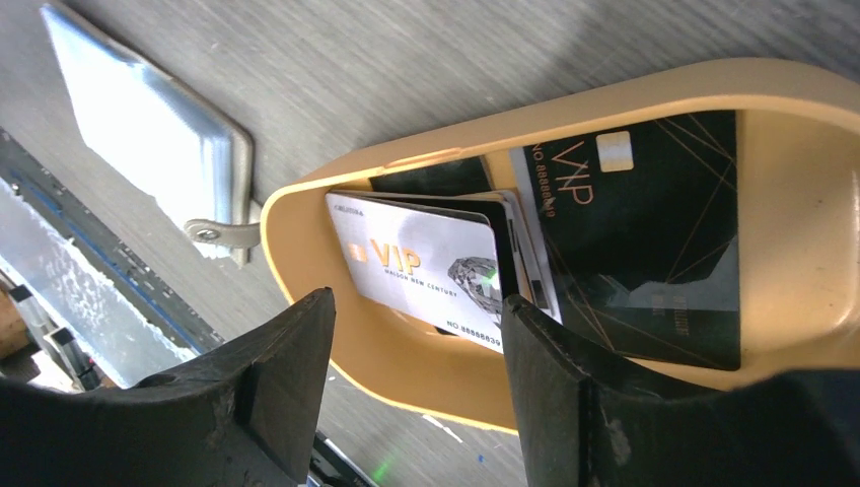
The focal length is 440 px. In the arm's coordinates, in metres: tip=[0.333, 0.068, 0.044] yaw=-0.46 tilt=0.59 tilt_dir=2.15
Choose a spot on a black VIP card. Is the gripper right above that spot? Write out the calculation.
Black VIP card: pixel (634, 183)
Spot straight below the gripper: (444, 270)
Error right in the picture ≈ 0.055 m
Error up in the picture ≈ 0.045 m
Picture right, in the arm's axes = (cos(yaw), sin(yaw)) = (cos(-0.46), sin(-0.46)) = (0.896, -0.444)
Picture up, in the arm's axes = (-sin(yaw), cos(yaw)) = (0.444, 0.896)
Move = error right × picture right + error up × picture up = 0.055 × (0.896, -0.444) + 0.045 × (0.444, 0.896) = (0.069, 0.016) m
New position = tip + move = (0.333, 0.068) + (0.069, 0.016) = (0.402, 0.084) m
Distance to move = √(0.069² + 0.016²) = 0.071 m
Lined up (within 0.02 m)? 0.071 ≥ 0.02, so no
